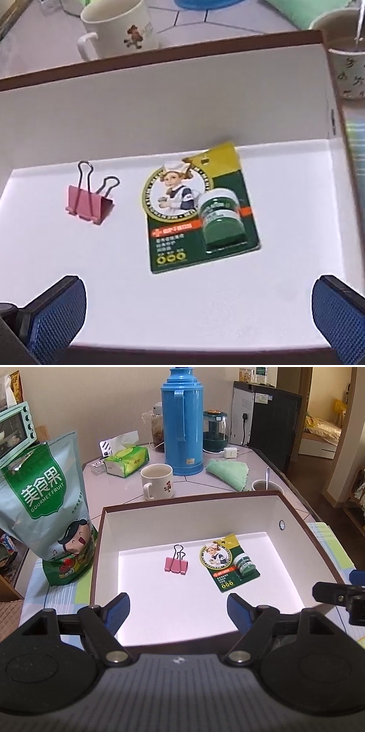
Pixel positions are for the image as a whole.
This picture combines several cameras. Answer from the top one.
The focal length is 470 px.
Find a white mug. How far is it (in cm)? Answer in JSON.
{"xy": [121, 23], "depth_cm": 51.8}
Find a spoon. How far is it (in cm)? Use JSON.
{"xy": [362, 6], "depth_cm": 44.1}
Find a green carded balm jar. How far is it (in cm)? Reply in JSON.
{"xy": [207, 215], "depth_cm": 35.5}
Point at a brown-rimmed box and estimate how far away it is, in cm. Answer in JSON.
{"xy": [154, 97], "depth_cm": 40.0}
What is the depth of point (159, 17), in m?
0.67
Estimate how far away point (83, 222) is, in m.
0.42
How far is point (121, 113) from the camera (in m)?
0.42
